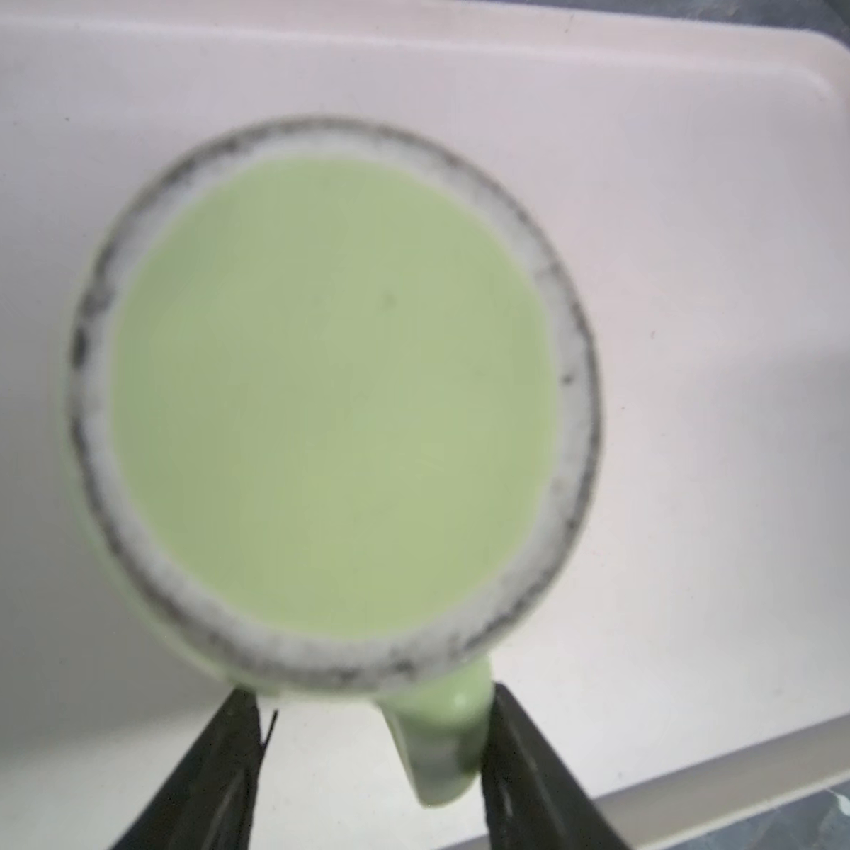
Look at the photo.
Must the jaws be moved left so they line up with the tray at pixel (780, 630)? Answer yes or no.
No.
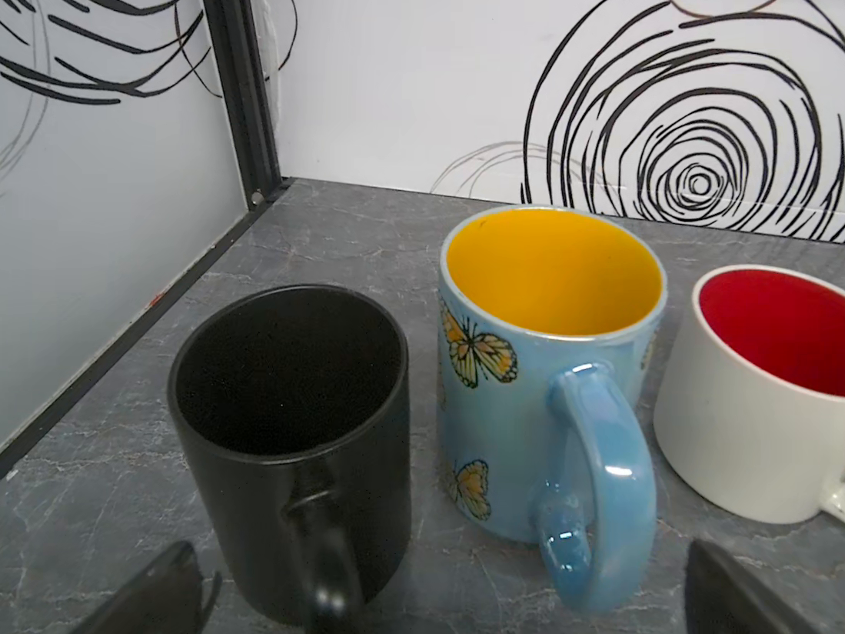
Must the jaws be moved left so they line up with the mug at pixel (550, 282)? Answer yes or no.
No.
